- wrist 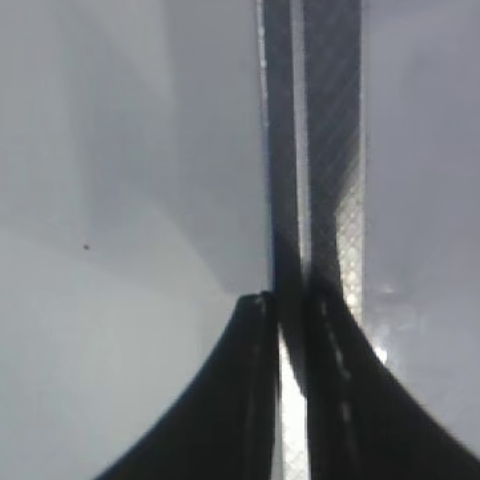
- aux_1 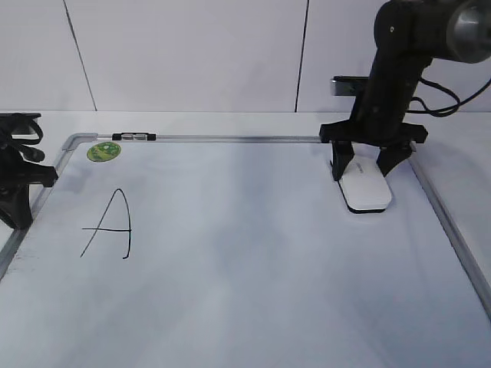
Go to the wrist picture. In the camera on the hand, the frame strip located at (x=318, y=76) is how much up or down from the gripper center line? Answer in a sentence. In the wrist camera image, the vertical offset of the frame strip located at (x=318, y=76) from the gripper's pointing line is 2 inches up.
